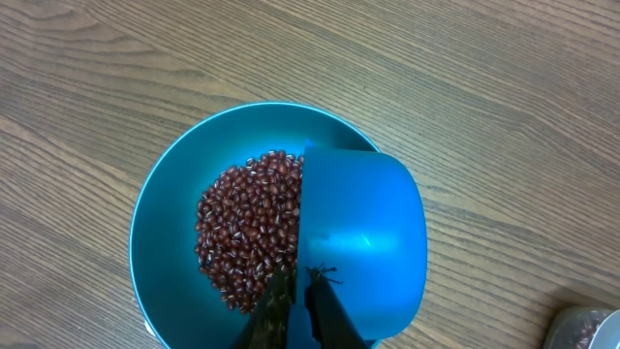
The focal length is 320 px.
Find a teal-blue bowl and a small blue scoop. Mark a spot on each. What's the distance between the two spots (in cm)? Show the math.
Teal-blue bowl: pixel (257, 127), depth ≈ 21.4 cm
Small blue scoop: pixel (362, 228), depth ≈ 10.5 cm
Offset in the image plane ≈ 7.2 cm
Depth offset = 21.4 − 10.5 = 10.9 cm
Total distance = √(offset in the image plane² + depth offset²) = √(7.2² + 10.9²) = 13.1 cm
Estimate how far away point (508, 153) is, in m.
0.29
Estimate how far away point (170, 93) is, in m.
0.30
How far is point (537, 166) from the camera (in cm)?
29.3
